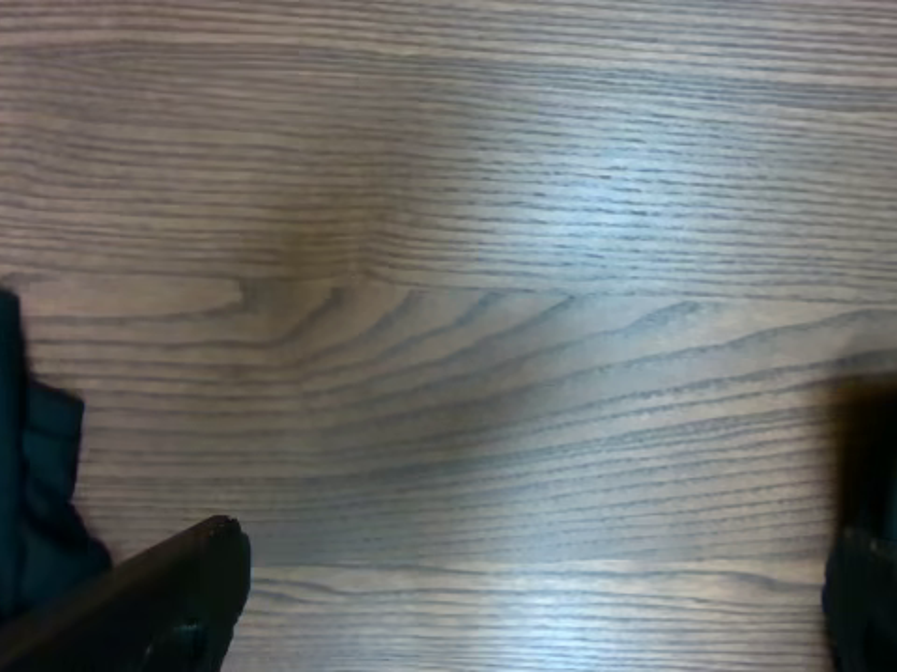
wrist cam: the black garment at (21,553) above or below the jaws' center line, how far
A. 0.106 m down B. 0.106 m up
A
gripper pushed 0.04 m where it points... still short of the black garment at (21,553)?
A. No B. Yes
B
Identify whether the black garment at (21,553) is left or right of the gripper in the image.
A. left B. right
A
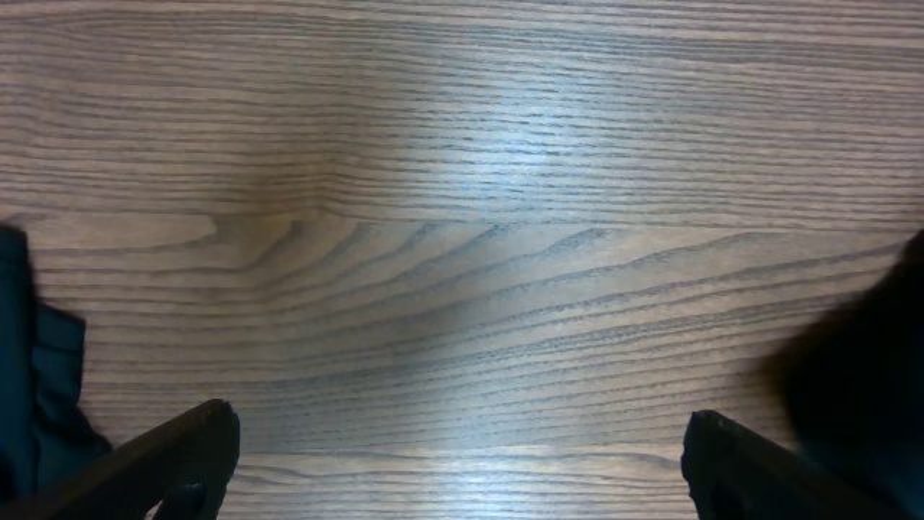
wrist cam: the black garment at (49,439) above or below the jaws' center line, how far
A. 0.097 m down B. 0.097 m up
A
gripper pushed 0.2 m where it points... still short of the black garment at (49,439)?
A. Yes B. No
B
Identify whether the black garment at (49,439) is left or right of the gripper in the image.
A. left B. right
A
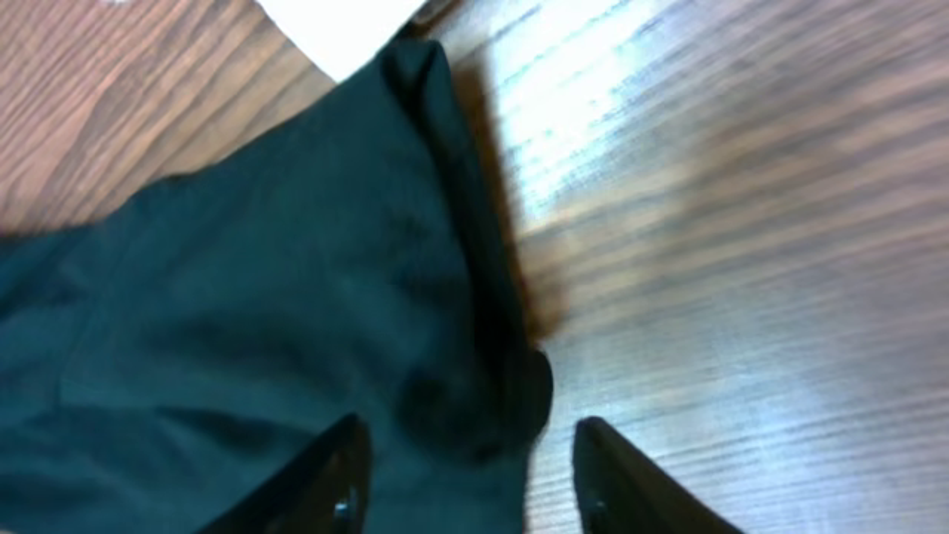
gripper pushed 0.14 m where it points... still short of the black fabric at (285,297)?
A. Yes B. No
B
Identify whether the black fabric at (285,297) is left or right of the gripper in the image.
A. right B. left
B
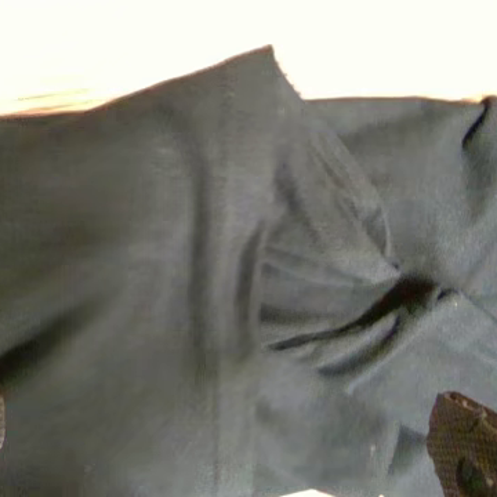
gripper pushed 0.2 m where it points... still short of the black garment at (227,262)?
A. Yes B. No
B
